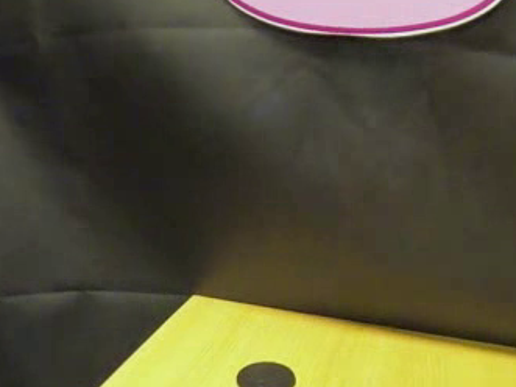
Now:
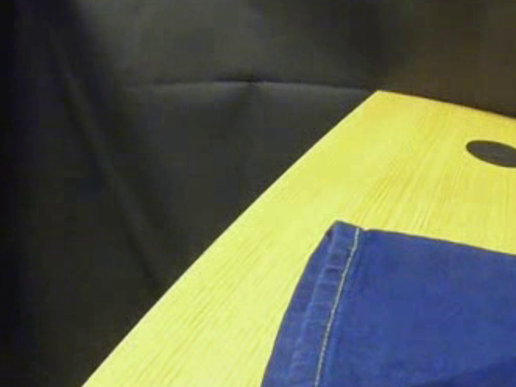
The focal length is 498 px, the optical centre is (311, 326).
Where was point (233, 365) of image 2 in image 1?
out of view
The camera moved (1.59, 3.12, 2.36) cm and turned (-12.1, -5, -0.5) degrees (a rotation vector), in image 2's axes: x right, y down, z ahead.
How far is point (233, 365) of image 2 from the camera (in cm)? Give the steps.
In image 1: out of view, so can't triangulate
Depth ≈ 19.2 cm
